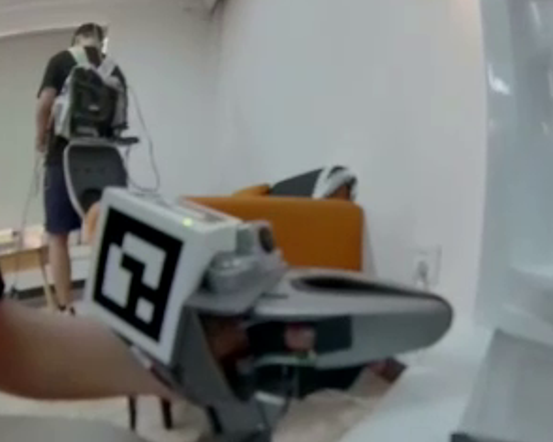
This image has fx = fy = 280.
Tell me how far into the scene the point at column 409, row 254 sits, measured from the camera. Report lengths in meters.
Judging by eye, the point at column 409, row 254 is 0.648 meters from the camera.
Find out if the point at column 377, row 251 is farther than 0.35 meters from the camera
Write 1 for yes and 0 for no.
1
Less than 4 meters between the lens and the point at column 249, row 121? Write 1 for yes and 0 for no.
1
What's the depth to the point at column 158, row 341 in meters?
The point at column 158, row 341 is at a depth of 0.127 meters.
